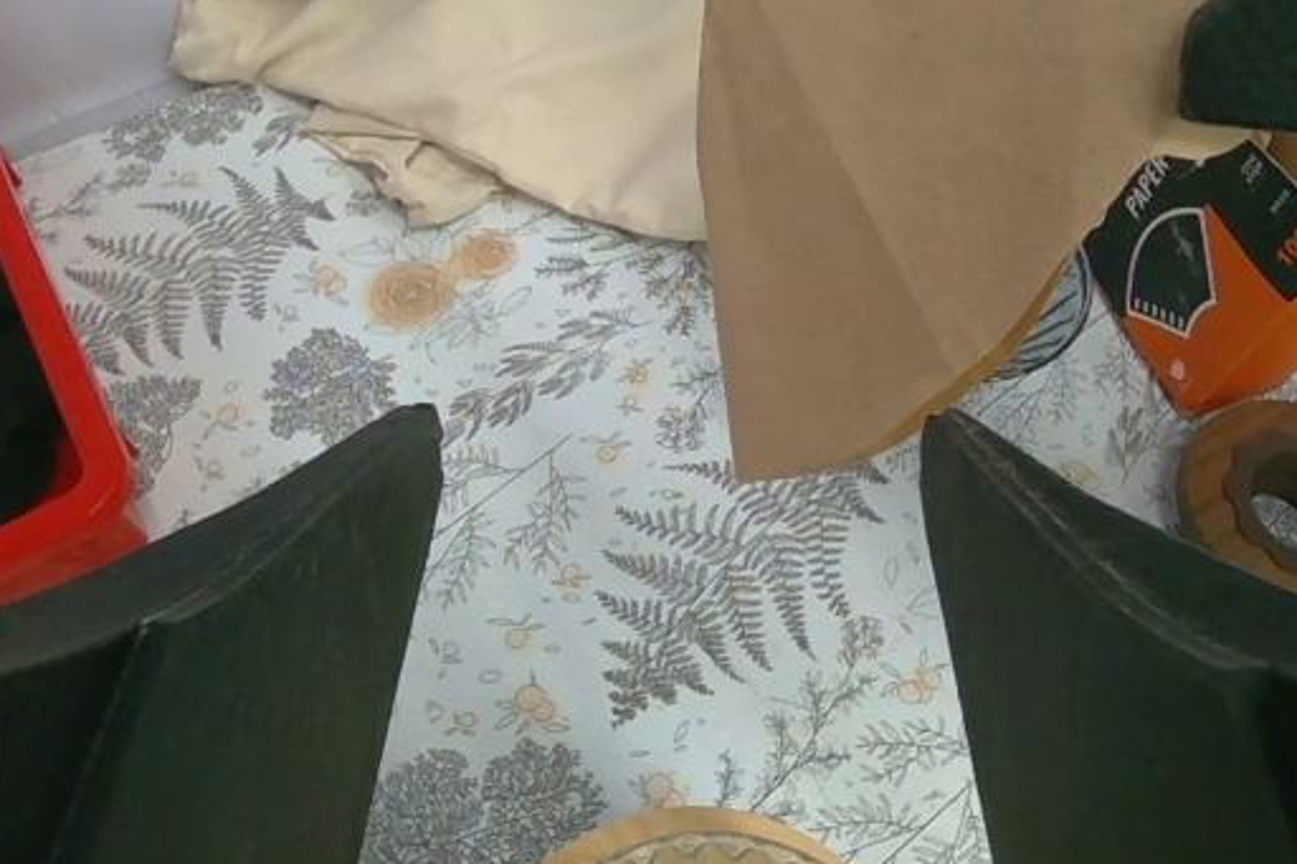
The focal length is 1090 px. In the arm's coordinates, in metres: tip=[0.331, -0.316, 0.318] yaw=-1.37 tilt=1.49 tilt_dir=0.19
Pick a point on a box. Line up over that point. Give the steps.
Box: pixel (1234, 269)
Where the gripper would land: (646, 828)
Gap right in the picture ≈ 0.237 m
Gap up in the picture ≈ 0.197 m
Picture right, in the arm's axes = (cos(yaw), sin(yaw)) = (cos(-1.37), sin(-1.37)) = (0.199, -0.980)
Picture up, in the arm's axes = (-sin(yaw), cos(yaw)) = (0.980, 0.199)
Move = gap right * picture right + gap up * picture up = 0.237 * (0.199, -0.980) + 0.197 * (0.980, 0.199) = (0.240, -0.193) m
Target = tip + move = (0.331, -0.316) + (0.240, -0.193) = (0.571, -0.509) m
Distance to move = sqrt(0.240^2 + (-0.193)^2) = 0.308 m
Lined up to begin with (within 0.02 m)? 0.308 >= 0.02, so no
